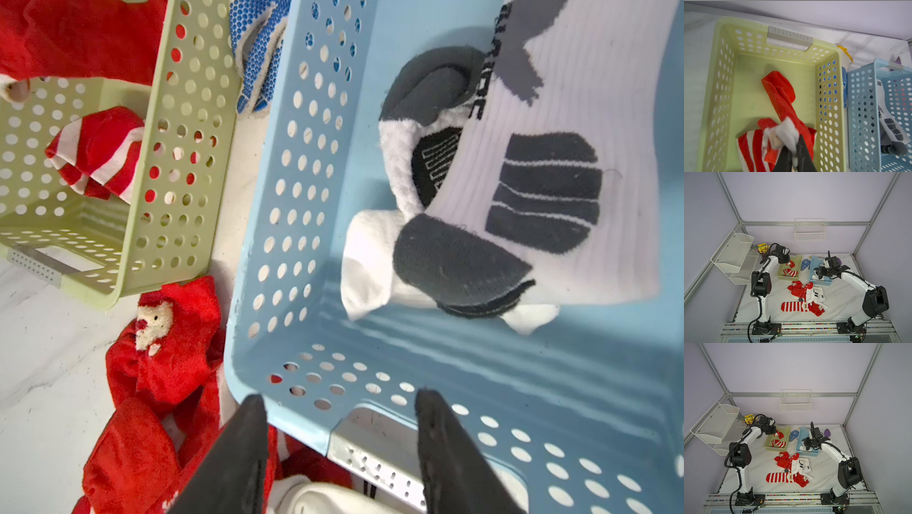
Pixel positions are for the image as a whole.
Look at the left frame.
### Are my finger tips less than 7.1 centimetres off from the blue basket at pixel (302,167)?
No.

